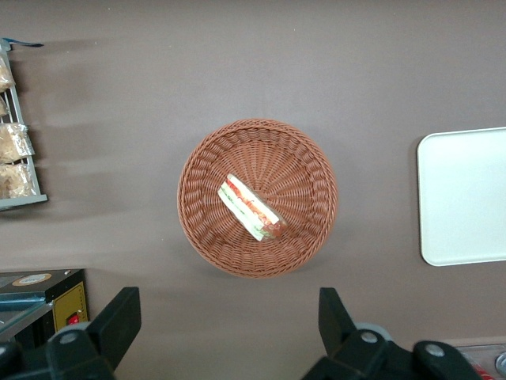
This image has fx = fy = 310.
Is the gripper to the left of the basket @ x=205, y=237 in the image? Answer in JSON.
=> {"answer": false}
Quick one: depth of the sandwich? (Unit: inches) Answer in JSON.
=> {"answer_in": 20.5}
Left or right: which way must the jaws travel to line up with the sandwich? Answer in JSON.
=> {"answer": "right"}
